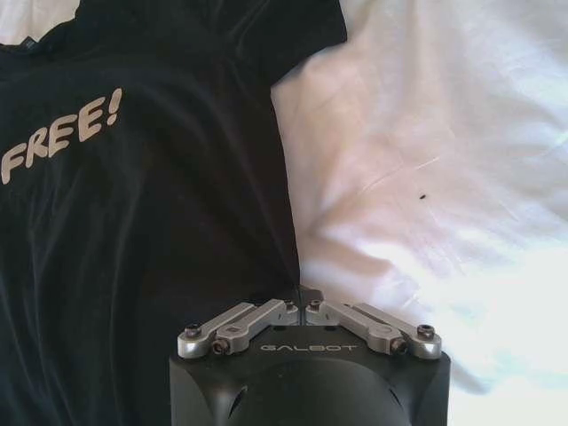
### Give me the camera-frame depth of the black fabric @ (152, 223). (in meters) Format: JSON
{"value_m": 0.282}

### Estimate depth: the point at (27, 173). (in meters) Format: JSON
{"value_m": 0.382}

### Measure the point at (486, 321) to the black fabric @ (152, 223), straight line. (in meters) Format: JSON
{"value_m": 0.242}

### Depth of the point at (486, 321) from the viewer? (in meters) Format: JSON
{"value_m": 0.190}

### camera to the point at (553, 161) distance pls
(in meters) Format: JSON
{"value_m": 0.196}

